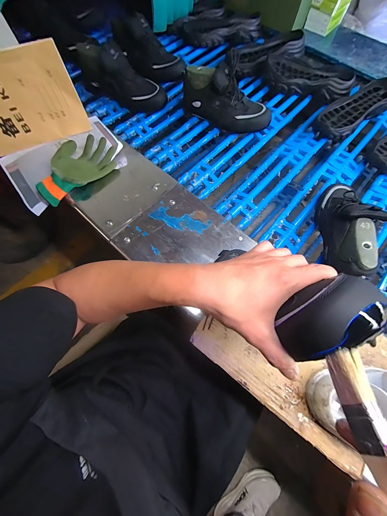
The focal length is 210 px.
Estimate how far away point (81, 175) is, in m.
0.51
